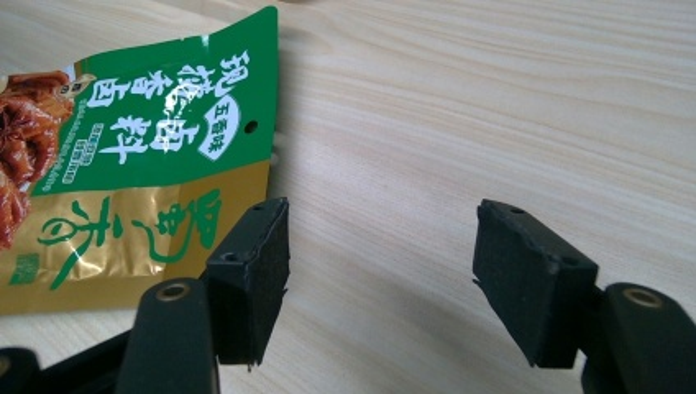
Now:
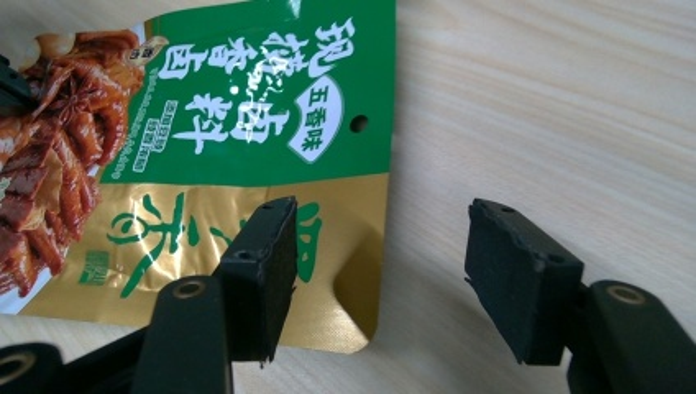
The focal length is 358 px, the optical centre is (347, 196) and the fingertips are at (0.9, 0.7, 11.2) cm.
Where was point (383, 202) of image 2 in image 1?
[264, 181]
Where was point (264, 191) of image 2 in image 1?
[178, 187]
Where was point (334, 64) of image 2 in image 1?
[233, 86]
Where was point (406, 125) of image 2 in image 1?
[291, 126]
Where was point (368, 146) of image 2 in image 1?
[256, 143]
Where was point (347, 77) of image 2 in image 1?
[243, 95]
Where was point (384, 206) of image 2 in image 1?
[266, 183]
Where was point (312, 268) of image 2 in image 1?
[213, 239]
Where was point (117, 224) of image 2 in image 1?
[47, 228]
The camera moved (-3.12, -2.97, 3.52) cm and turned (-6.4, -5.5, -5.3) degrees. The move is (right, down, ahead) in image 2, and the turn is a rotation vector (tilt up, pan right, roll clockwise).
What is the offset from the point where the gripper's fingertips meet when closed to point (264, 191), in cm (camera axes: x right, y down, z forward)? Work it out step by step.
In image 1: (178, 187)
Lens distortion: small
Corrected for the turn = (178, 187) rotated by (6.4, 5.5, 5.3) degrees = (220, 134)
Parallax in y = 134 - 191 = -57 px
Pixels from centre = 134 - 196 = -62 px
Depth = (focal length * move down - pixels from centre * move ahead) / parallax = (358 * (-2.97) - (-62) * 3.52) / (-57) = (-1063.26 - (-218.24)) / (-57) = -845.02 / (-57) = 14.8 cm
Right of the camera = (x - centre x) * depth / focal length = (264 - 347) * 14.8 / 358 = -3.4 cm
Down from the camera = (y - centre y) * depth / focal length = (191 - 196) * 14.8 / 358 = -0.2 cm
Offset = (right, down, depth) - fingertips = (-3.4, -0.2, 14.8) - (0.9, 0.7, 11.2) = (-4.3, -0.9, 3.6) cm
Would closing now pinch that exact spot? no
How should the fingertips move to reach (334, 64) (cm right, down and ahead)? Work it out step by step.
In image 1: (233, 86)
Lens distortion: small
Corrected for the turn = (233, 86) rotated by (6.4, 5.5, 5.3) degrees = (278, 35)
Parallax in x = 278 - 334 = -56 px
Pixels from centre = 278 - 347 = -69 px
Depth = (focal length * move right - pixels from centre * move ahead) / parallax = (358 * (-3.12) - (-69) * 3.52) / (-56) = (-1116.96 - (-242.88)) / (-56) = -874.08 / (-56) = 15.6 cm
Right of the camera = (x - centre x) * depth / focal length = (334 - 347) * 15.6 / 358 = -0.6 cm
Down from the camera = (y - centre y) * depth / focal length = (64 - 196) * 15.6 / 358 = -5.8 cm
Offset = (right, down, depth) - fingertips = (-0.6, -5.8, 15.6) - (0.9, 0.7, 11.2) = (-1.5, -6.5, 4.4) cm
Would closing now pinch that exact spot? no
